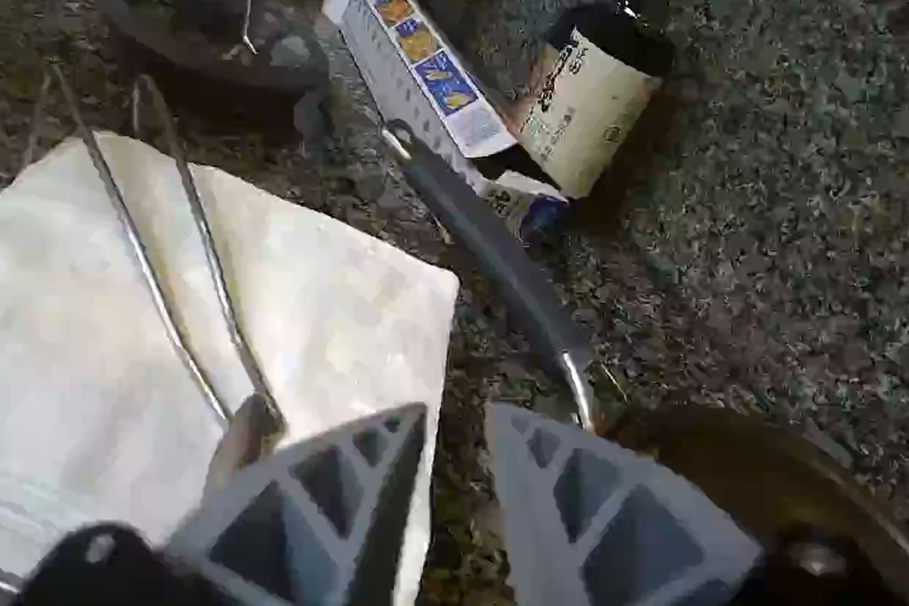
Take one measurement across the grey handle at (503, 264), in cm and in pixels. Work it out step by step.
Real size ≈ 16.0 cm
Endpoints: (402, 122), (591, 387)
Size in pixels = √((591 − 402)² + (387 − 122)²) = 325 px
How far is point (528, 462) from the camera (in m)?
0.100
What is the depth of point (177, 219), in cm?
26.5
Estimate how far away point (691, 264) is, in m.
0.511
